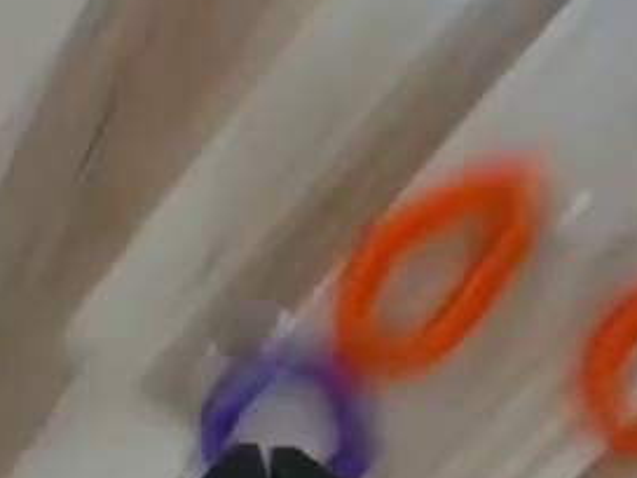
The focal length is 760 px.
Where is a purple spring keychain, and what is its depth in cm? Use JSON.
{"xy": [282, 362], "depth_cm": 19.4}
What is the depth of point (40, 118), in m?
0.184
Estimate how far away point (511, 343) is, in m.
0.189
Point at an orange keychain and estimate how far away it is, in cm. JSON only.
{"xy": [490, 197], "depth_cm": 17.8}
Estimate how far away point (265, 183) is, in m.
0.184
